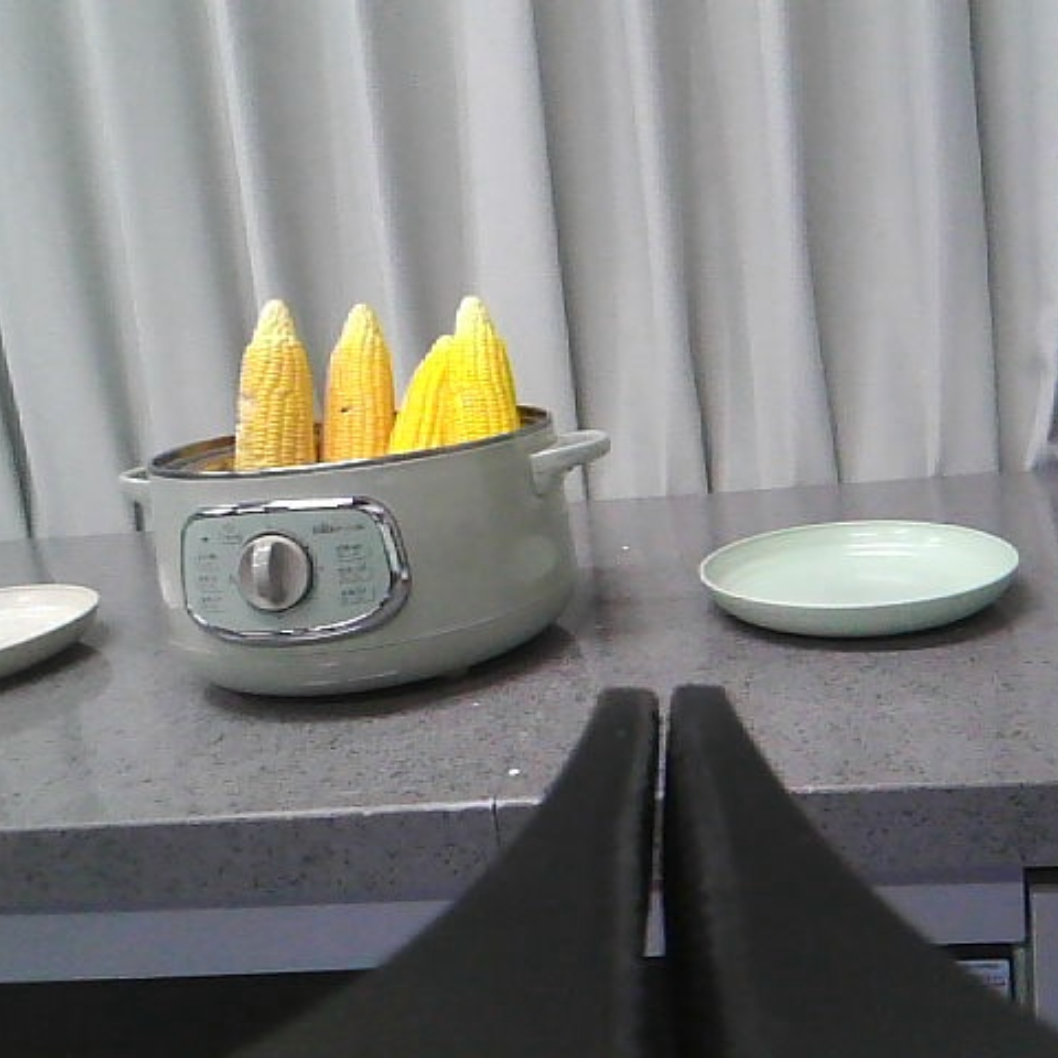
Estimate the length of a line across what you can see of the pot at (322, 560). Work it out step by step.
True size ≈ 22.8 cm
Edges: (160, 576), (570, 537)
Size in pixels = √((570 - 160)² + (576 - 537)²) = 412 px
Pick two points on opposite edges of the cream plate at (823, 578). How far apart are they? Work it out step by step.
True size ≈ 19.0 cm
Edges: (702, 578), (1010, 578)
Size in pixels = 1010 - 702 = 308 px
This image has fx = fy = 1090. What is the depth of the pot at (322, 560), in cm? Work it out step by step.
Distance = focal length × true size / size in pixels = 1090 × 22.8 / 412 = 60.3 cm
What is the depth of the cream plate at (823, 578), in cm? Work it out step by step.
Distance = focal length × true size / size in pixels = 1090 × 19.0 / 308 = 67.2 cm
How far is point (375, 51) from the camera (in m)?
1.013
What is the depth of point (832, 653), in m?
0.609
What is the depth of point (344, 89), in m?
1.033
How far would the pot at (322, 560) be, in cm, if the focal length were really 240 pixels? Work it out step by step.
Distance = focal length × true size / size in pixels = 240 × 22.8 / 412 = 13.3 cm
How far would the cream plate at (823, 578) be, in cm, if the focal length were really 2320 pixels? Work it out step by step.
Distance = focal length × true size / size in pixels = 2320 × 19.0 / 308 = 143.1 cm
